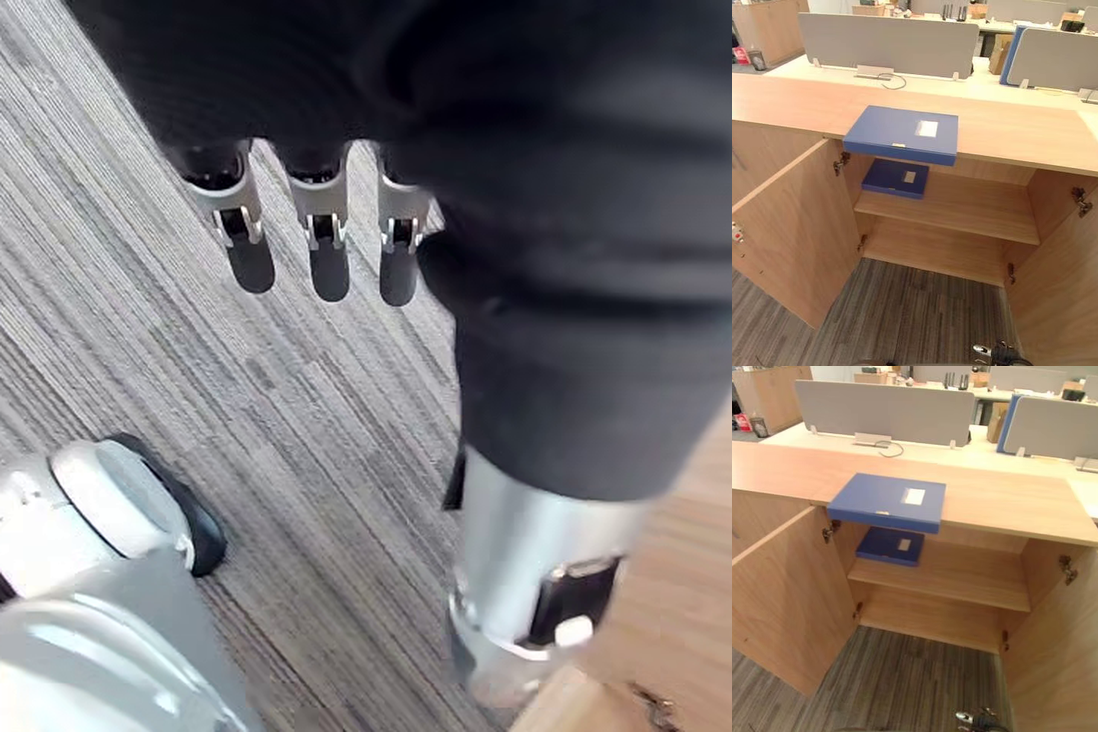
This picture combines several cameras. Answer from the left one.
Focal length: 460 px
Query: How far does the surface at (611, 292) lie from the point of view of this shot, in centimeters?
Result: 4.4
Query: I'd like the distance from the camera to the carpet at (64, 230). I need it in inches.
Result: 21.4
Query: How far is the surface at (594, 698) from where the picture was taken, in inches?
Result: 24.7
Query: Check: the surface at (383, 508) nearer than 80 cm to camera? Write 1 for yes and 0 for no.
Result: 1
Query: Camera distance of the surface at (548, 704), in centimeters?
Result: 64.3
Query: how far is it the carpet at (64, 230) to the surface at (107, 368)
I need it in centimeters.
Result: 16.4
